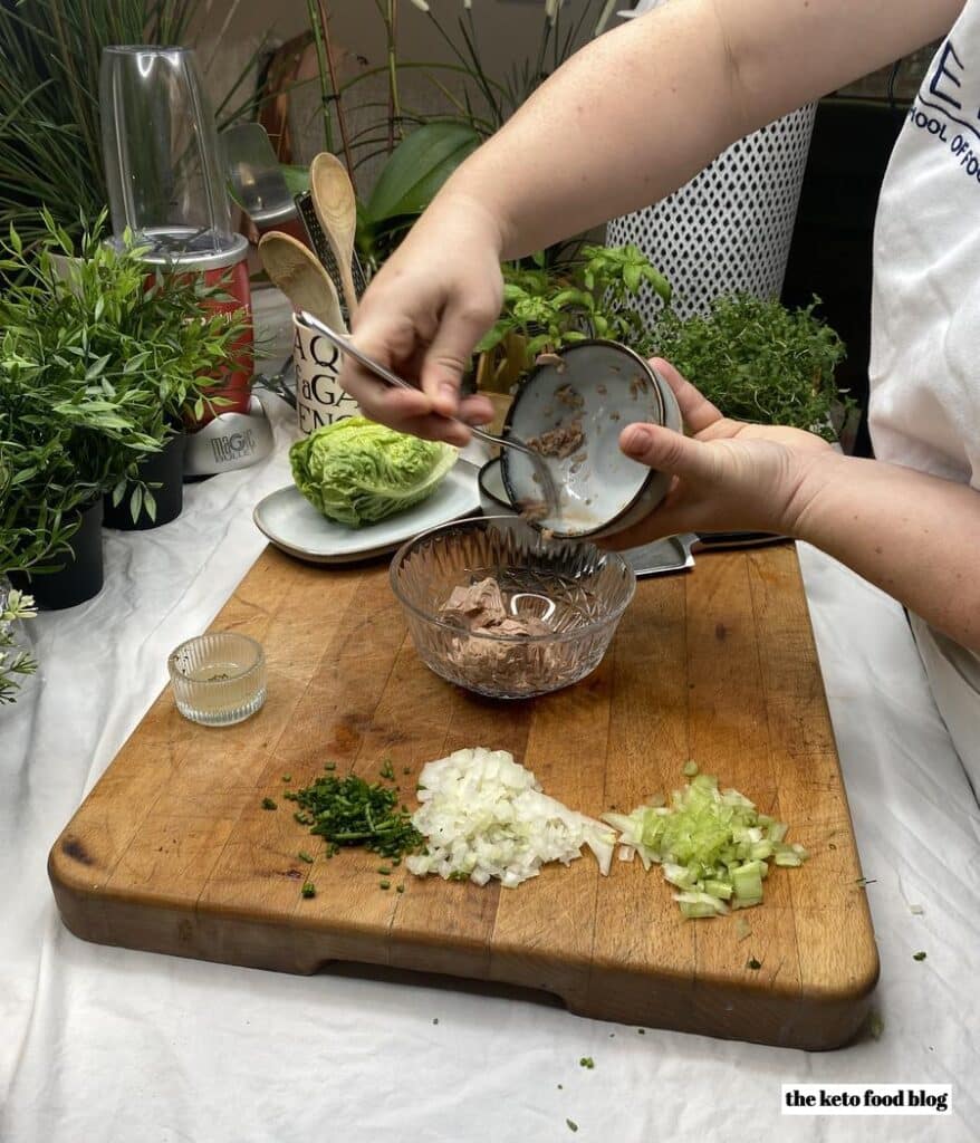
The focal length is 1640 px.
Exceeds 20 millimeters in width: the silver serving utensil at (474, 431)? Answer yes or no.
yes

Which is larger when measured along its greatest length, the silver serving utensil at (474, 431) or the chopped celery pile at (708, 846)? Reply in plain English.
Probably the silver serving utensil.

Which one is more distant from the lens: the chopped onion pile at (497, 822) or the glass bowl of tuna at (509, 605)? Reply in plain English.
It's the glass bowl of tuna.

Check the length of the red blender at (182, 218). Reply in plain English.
It comes to about 312 millimeters.

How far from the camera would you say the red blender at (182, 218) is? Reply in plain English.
The red blender at (182, 218) sits about 1234 millimeters away.

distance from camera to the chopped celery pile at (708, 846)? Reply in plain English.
The depth is 793 millimeters.

